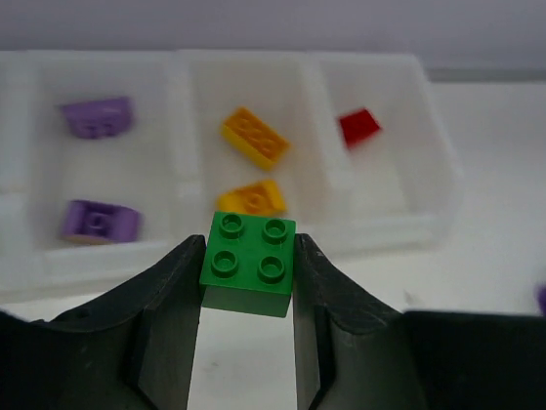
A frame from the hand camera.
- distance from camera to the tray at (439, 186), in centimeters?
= 35.8
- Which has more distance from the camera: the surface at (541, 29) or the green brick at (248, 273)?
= surface at (541, 29)
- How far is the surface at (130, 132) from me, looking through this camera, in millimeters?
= 371
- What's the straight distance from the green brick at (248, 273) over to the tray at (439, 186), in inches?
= 11.2
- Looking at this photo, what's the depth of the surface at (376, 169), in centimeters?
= 41.4
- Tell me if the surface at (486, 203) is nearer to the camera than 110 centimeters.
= yes
